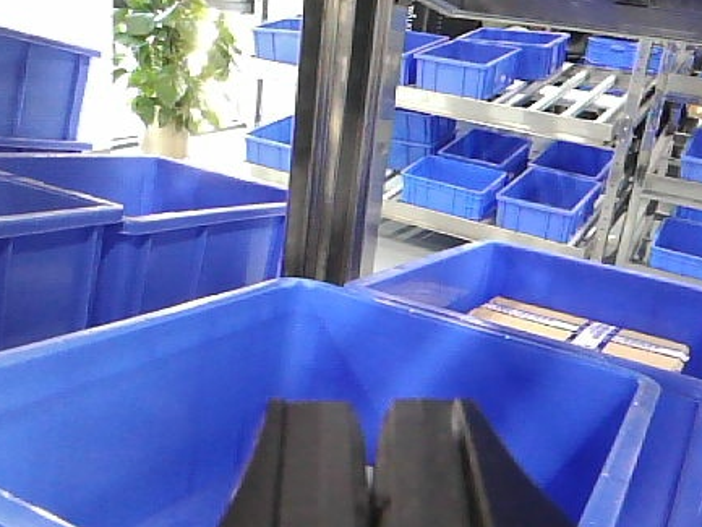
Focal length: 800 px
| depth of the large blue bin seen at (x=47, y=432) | 0.457 m |
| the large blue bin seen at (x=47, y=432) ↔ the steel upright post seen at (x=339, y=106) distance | 0.591 m |
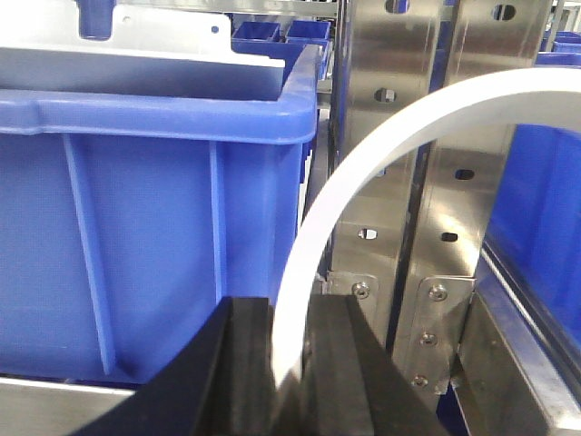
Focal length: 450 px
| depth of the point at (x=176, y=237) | 0.237 m |
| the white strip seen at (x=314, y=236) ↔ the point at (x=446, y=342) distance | 0.292 m |
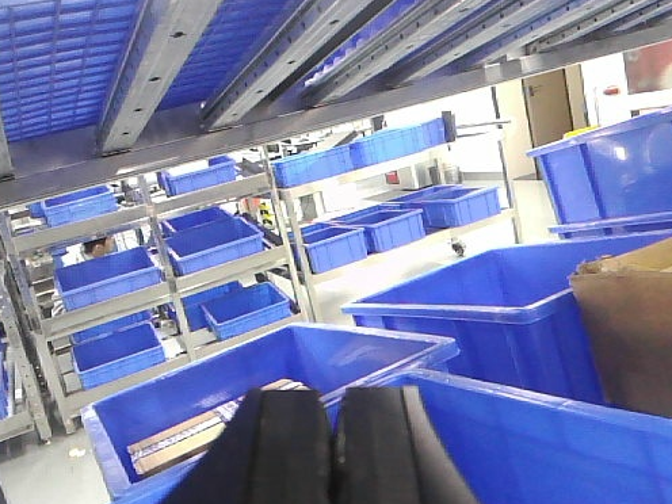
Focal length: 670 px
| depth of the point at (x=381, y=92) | 1.057 m |
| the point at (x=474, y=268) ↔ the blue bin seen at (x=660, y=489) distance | 0.845 m |
